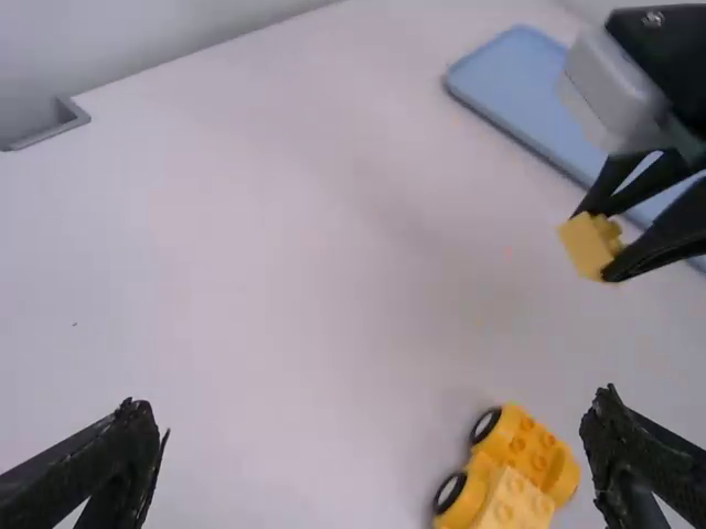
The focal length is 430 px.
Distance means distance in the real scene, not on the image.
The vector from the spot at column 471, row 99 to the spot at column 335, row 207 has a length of 24 centimetres.
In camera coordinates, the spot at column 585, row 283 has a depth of 38 centimetres.
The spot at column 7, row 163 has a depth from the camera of 29 centimetres.
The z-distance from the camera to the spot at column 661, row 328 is 38 centimetres.
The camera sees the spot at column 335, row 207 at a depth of 35 centimetres.
